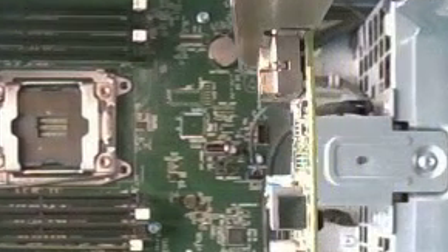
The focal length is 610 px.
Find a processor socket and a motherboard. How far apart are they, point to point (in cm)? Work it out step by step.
Processor socket: at (51, 119), depth ≈ 39.8 cm
Motherboard: at (45, 224), depth ≈ 39.7 cm
Difference across the image ≈ 6.9 cm
Depth difference = 39.8 − 39.7 = 0.1 cm
Straight-line distance = √(difference across the image² + depth difference²) = √(6.9² + 0.1²) = 6.9 cm
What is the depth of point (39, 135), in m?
0.397
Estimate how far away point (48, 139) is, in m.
0.398
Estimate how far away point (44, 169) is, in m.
0.397
